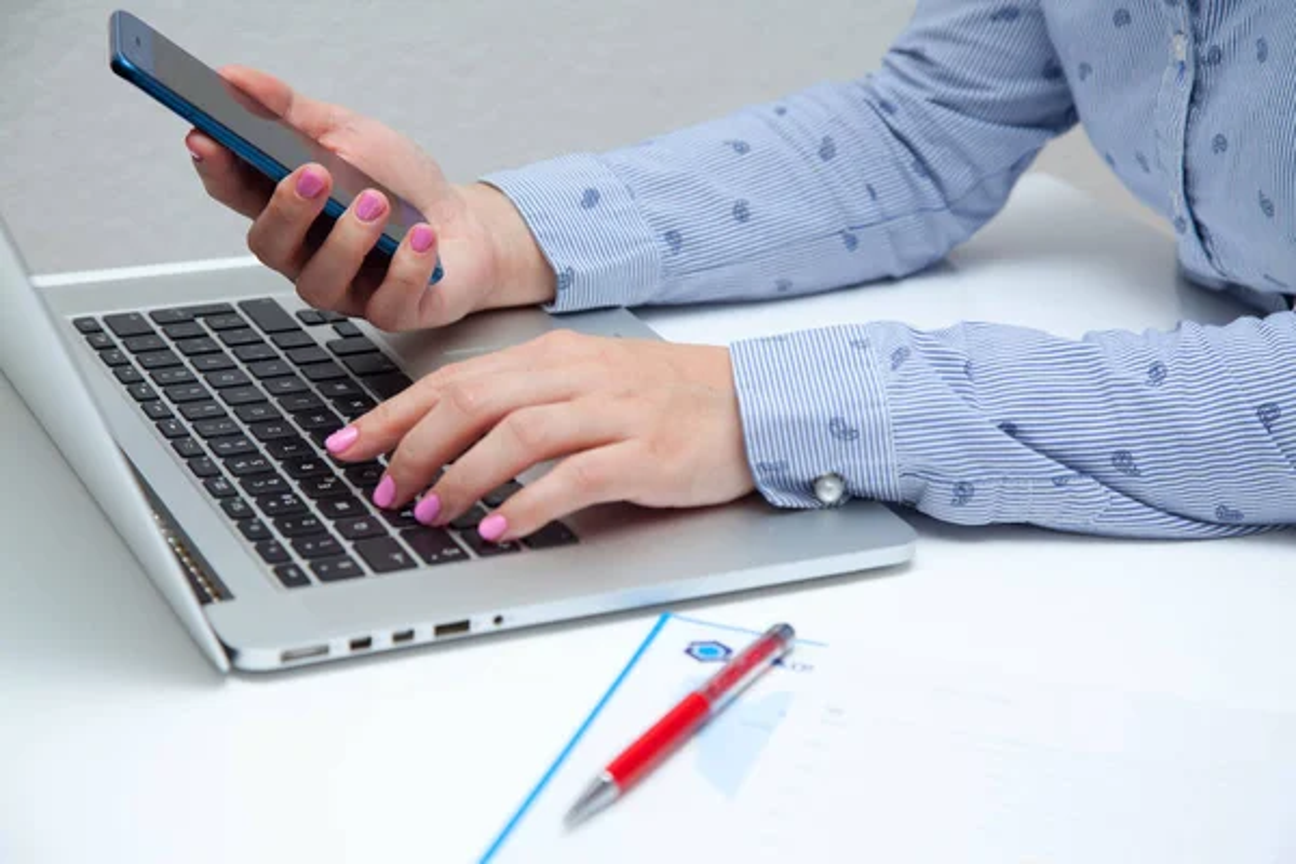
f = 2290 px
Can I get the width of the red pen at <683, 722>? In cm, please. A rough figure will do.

roughly 1 centimeter

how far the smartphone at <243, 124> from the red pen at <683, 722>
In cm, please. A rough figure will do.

About 34 centimeters.

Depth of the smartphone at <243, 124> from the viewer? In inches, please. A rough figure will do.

About 37 inches from the camera.

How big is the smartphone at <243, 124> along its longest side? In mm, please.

167 millimeters end to end.

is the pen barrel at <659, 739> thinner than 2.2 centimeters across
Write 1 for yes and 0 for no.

1

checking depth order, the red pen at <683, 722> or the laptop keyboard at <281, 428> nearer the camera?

The closer one is the red pen.

